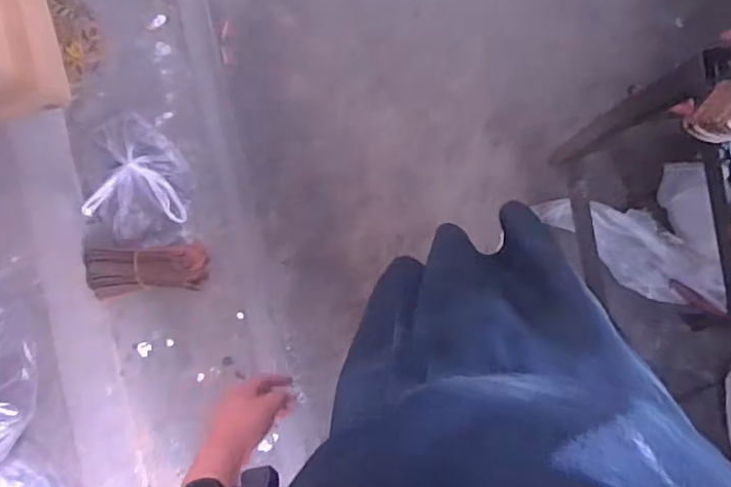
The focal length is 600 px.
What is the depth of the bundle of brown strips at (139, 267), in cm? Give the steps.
Edges: (85, 274), (209, 267)
True size ≈ 23.9 cm
Apparent size = √((209 − 85)² + (274 − 267)²) = 124 px
Depth = focal length × true size / apparent size = 600 × 23.9 / 124 = 115.6 cm
